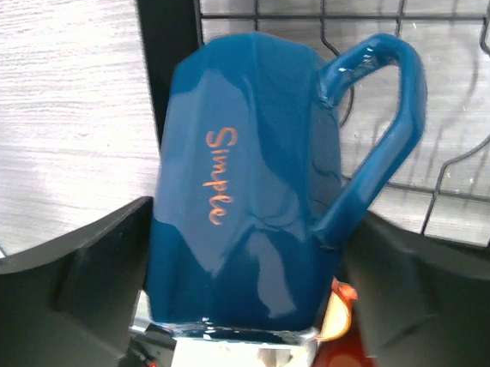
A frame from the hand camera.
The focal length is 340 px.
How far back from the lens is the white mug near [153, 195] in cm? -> I can't see the white mug here.
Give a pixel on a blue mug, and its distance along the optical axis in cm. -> [251, 217], 9.4cm
